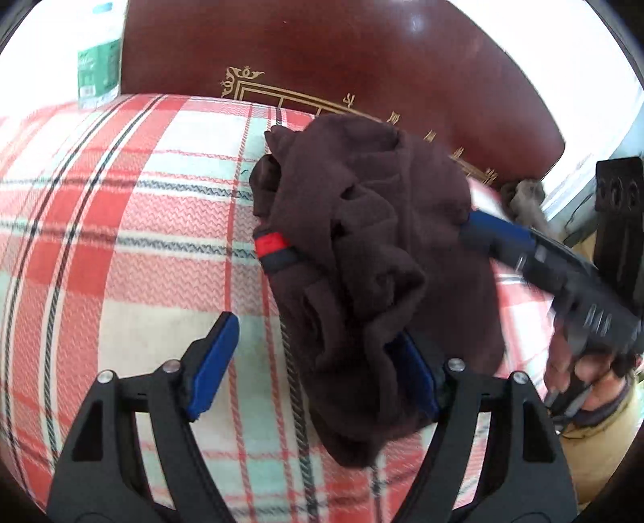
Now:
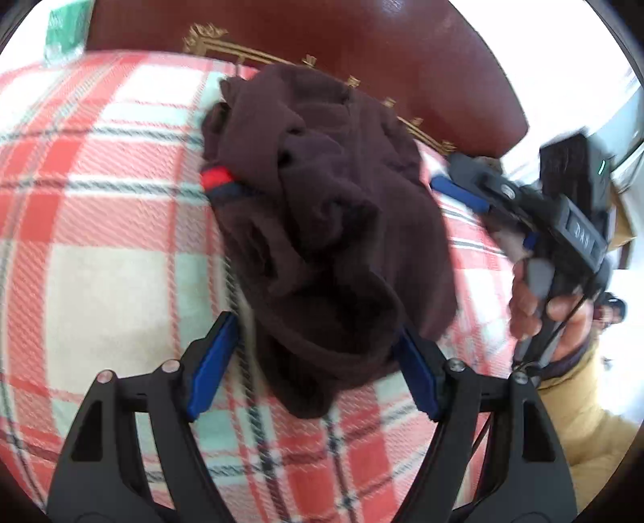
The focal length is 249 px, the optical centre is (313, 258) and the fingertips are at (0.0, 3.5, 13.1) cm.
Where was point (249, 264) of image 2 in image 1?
[302, 333]
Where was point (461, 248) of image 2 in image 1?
[509, 284]
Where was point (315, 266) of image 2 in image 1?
[364, 330]
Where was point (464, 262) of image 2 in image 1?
[512, 299]
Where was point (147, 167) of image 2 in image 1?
[197, 225]
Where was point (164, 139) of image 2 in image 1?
[213, 194]
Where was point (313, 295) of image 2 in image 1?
[359, 359]
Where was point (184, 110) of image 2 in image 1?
[230, 161]
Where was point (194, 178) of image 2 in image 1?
[246, 236]
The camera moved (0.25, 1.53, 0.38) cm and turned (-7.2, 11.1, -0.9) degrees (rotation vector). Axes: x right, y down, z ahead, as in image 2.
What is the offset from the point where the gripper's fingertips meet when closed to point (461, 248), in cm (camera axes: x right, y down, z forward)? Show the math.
Match in image 1: (509, 284)
Lens distortion: too large to triangulate
Estimated depth ~ 27.9 cm
Right of the camera ~ 19.0 cm
Down from the camera ~ -1.3 cm
Offset = (right, down, depth) - fingertips = (19.0, -1.3, 27.9) - (0.0, 3.5, 13.1) = (19.0, -4.8, 14.8) cm
Between the fingers? no
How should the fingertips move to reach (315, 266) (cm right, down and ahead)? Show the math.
Match in image 1: (364, 330)
Lens distortion: too large to triangulate
Estimated depth ~ 11.9 cm
Right of the camera = (x - centre x) * depth / focal length = (315 - 313) * 11.9 / 249 = 0.1 cm
Down from the camera = (y - centre y) * depth / focal length = (266 - 258) * 11.9 / 249 = 0.4 cm
Offset = (right, down, depth) - fingertips = (0.1, 0.4, 11.9) - (0.0, 3.5, 13.1) = (0.1, -3.1, -1.2) cm
Between the fingers? no
